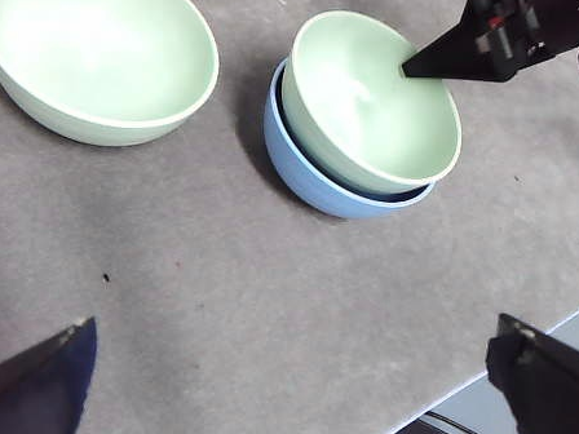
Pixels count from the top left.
Please tell me whether the spot at (142,240) or the spot at (314,247) is farther from the camera. Answer: spot at (314,247)
Please estimate how far the spot at (142,240) lies from the spot at (291,163). Report lengths in mm. No need to be exact. Just the number. Answer: 105
What is the depth value of the spot at (525,425)? Report lengths in mm. No need to be exact. Just the number. Answer: 118
Tell me how far into the scene the spot at (5,171) sits, measured from the camera. Report lengths in mm. No need to be exact. Just the number. Answer: 341
